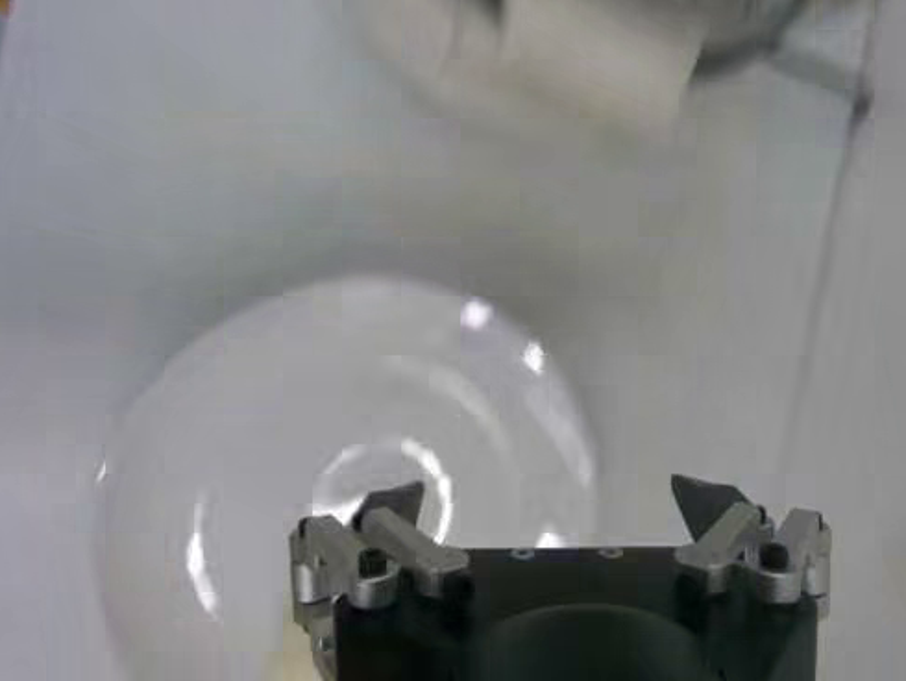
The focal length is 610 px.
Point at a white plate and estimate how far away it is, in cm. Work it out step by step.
Pixel: (368, 383)
Edge pixels: (100, 558), (552, 365)
Apparent size = sqrt((552 - 100)**2 + (558 - 365)**2) = 491 px
Physical size ~ 29.6 cm
Distance from the camera = focal length * physical size / apparent size = 610 * 29.6 / 491 = 36.8 cm
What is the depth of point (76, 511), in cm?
34.7
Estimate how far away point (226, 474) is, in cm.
36.9
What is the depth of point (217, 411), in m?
0.362
